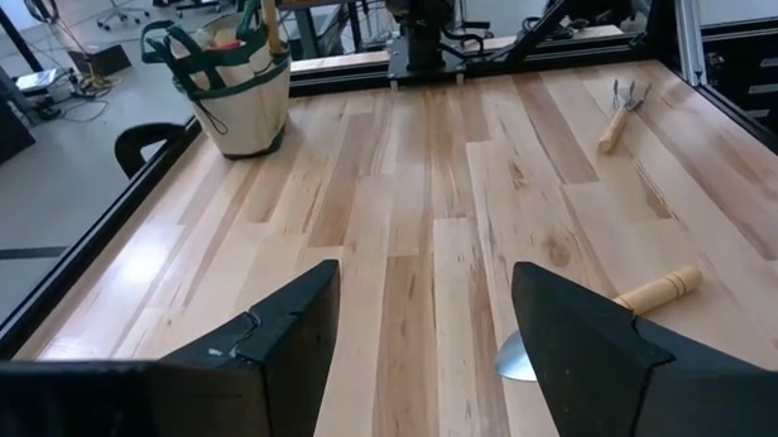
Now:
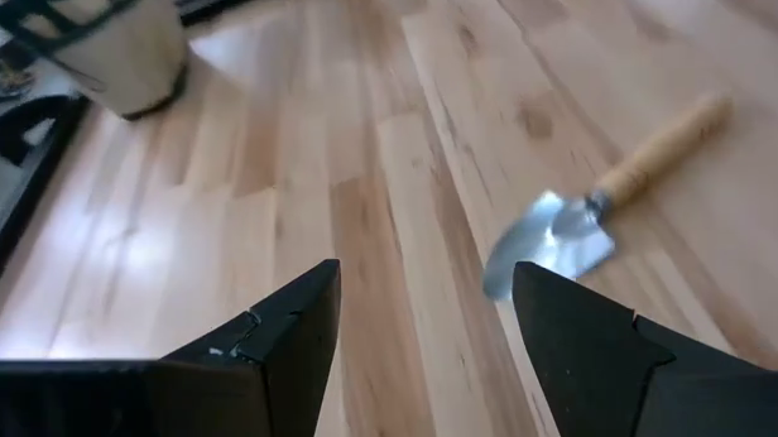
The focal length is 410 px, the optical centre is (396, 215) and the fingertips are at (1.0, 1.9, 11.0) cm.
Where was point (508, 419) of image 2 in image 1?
out of view
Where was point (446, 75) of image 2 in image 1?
[495, 197]
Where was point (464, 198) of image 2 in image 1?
[492, 295]
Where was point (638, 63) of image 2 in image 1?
[643, 230]
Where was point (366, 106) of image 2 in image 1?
[427, 203]
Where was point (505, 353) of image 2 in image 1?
[503, 414]
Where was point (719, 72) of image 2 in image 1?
[699, 252]
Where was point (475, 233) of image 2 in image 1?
[496, 323]
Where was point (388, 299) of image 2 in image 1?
[420, 356]
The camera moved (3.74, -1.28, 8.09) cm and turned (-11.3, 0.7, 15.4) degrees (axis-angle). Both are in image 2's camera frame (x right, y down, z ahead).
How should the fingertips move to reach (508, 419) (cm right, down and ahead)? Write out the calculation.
Same point in image 1: out of view, so can't triangulate
Depth by eye ≈ 18.1 cm
Right of the camera = (x - centre x) × depth / focal length = (508 - 396) × 18.1 / 410 = 4.9 cm
Down from the camera = (y - centre y) × depth / focal length = (419 - 215) × 18.1 / 410 = 9.0 cm
Offset = (right, down, depth) - fingertips = (4.9, 9.0, 18.1) - (1.0, 1.9, 11.0) = (3.9, 7.1, 7.1) cm
Is that point where the fingertips would close? no
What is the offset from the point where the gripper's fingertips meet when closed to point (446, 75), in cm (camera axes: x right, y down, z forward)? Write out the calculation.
Same point in image 1: (495, 197)
Lens distortion: small
Without the rotation = (495, 197) rotated by (11.3, -0.7, -15.4) degrees = (473, 89)
Disparity in x = 473 - 446 = 27 px
Pixels from centre = 473 - 396 = 77 px
Depth = (focal length × move right - pixels from centre × move ahead) / disparity = (410 × 3.74 - 77 × 8.09) / 27 = (1533.4 - 622.93) / 27 = 910.47 / 27 = 33.7 cm
Right of the camera = (x - centre x) × depth / focal length = (446 - 396) × 33.7 / 410 = 4.1 cm
Down from the camera = (y - centre y) × depth / focal length = (75 - 215) × 33.7 / 410 = -11.5 cm
Offset = (right, down, depth) - fingertips = (4.1, -11.5, 33.7) - (1.0, 1.9, 11.0) = (3.1, -13.4, 22.7) cm
Is that point where the fingertips would close? no
